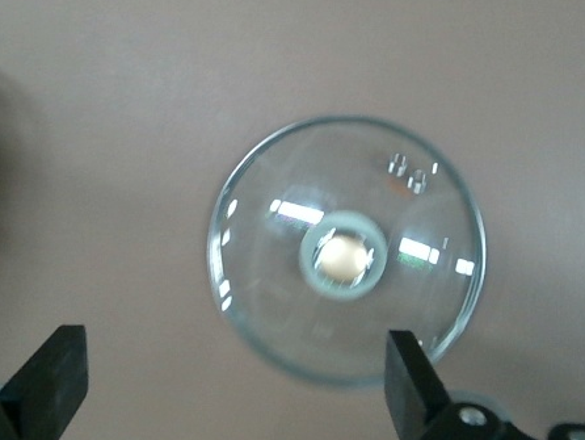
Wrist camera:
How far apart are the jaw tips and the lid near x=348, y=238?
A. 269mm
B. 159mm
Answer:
A.
